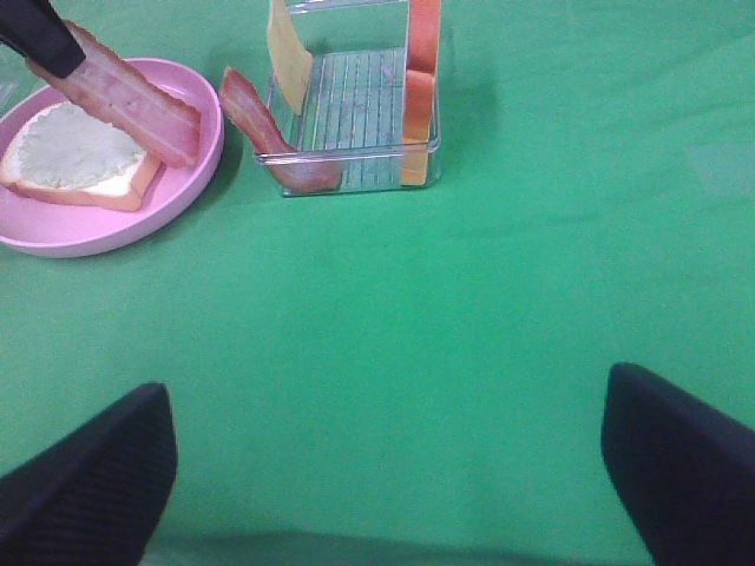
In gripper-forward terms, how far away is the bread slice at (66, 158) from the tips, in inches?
13.8 inches.
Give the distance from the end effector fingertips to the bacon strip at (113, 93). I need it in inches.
14.2 inches.
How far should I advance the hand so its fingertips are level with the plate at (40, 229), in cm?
32.9 centimetres.
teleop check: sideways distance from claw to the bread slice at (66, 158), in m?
0.226 metres to the left.
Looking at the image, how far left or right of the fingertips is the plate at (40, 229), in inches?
9.6 inches to the left.
